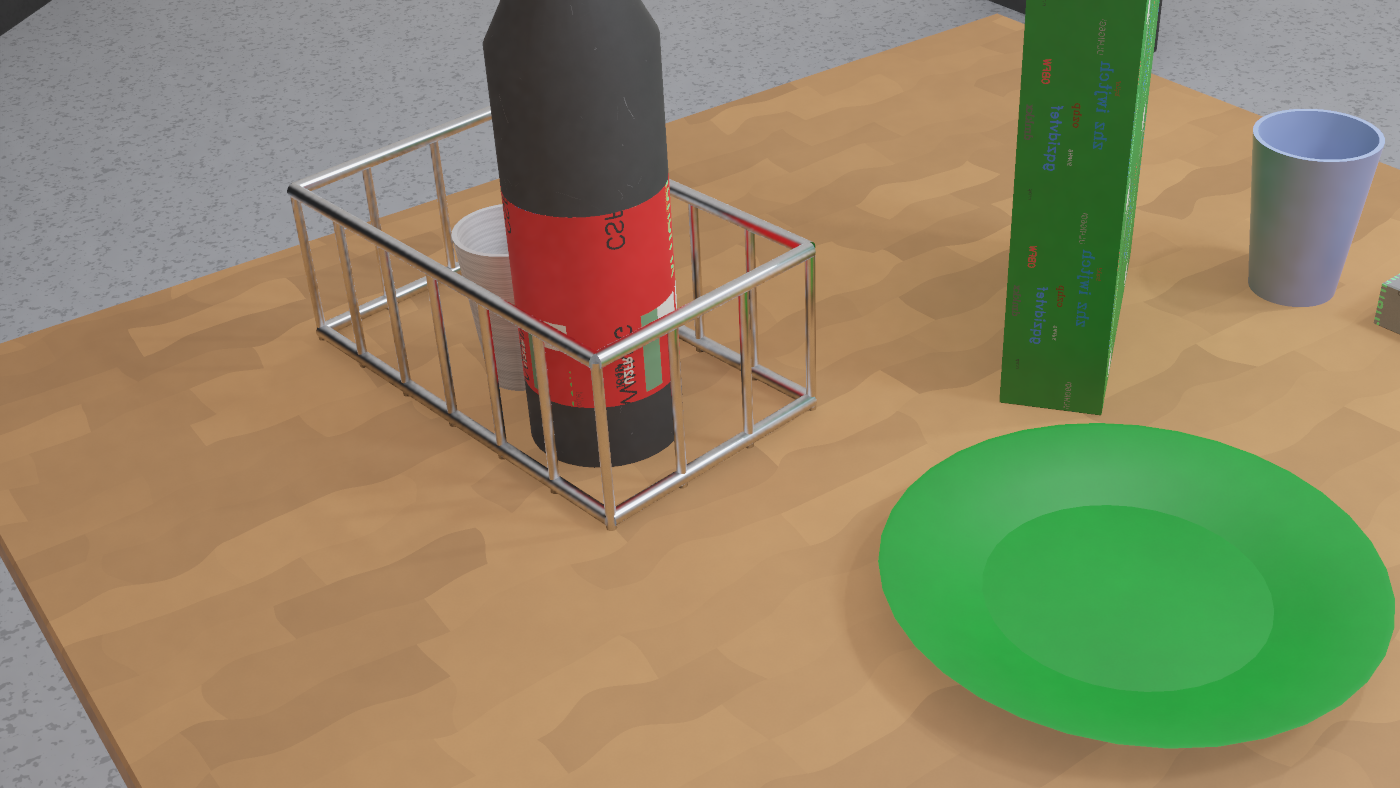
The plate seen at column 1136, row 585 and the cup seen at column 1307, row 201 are 30.3 cm apart.
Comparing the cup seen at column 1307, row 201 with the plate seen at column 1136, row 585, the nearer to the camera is the plate.
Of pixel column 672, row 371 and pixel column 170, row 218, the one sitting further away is pixel column 170, row 218.
